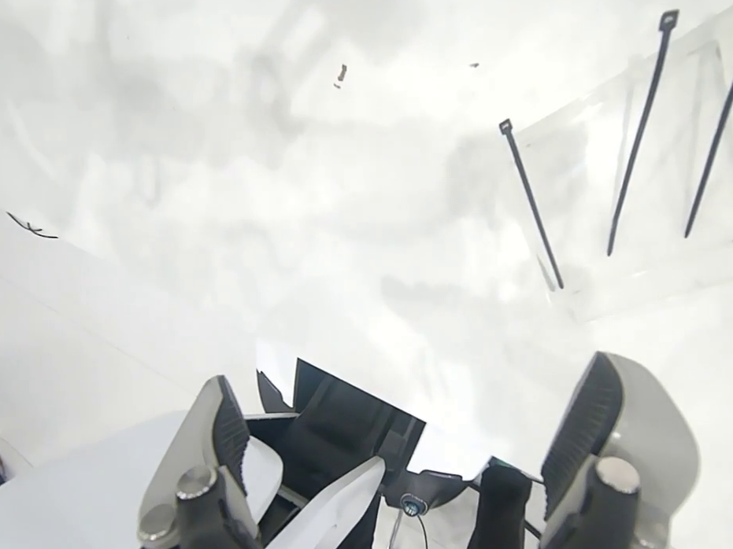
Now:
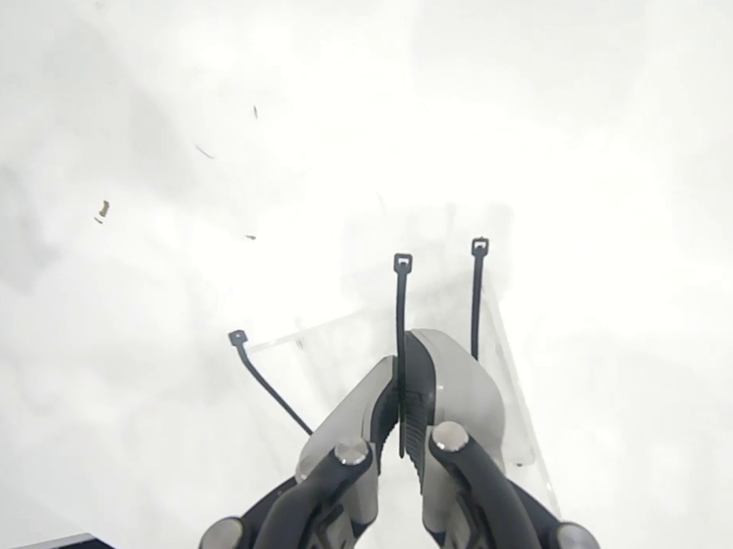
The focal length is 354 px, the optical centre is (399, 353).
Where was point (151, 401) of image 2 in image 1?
[375, 246]
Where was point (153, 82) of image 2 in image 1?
out of view
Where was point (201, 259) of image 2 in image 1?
[426, 101]
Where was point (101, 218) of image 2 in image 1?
[340, 83]
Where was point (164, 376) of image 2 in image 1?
[388, 221]
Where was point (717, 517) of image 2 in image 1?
out of view
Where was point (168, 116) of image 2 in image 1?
out of view
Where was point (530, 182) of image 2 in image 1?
out of view
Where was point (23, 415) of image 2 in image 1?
[273, 277]
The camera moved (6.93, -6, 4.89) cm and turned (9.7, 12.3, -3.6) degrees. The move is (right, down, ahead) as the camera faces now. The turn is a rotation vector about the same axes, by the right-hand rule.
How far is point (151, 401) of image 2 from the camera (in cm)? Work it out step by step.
In image 1: (375, 246)
Lens distortion: small
Corrected for the turn = (375, 246) rotated by (-9.7, -12.3, 3.6) degrees = (304, 303)
Shift in x = 304 − 151 = 153 px
Pixels from centre = 304 − 399 = -95 px
Depth = (focal length × move right − pixels from centre × move ahead) / shift = (354 × 6.93 − (-95) × 4.89) / 153 = (2453.22 − (-464.55)) / 153 = 2917.77 / 153 = 19.1 cm
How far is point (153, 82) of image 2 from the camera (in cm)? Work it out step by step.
In image 1: out of view, so can't triangulate
Estimated depth ≈ 14.2 cm
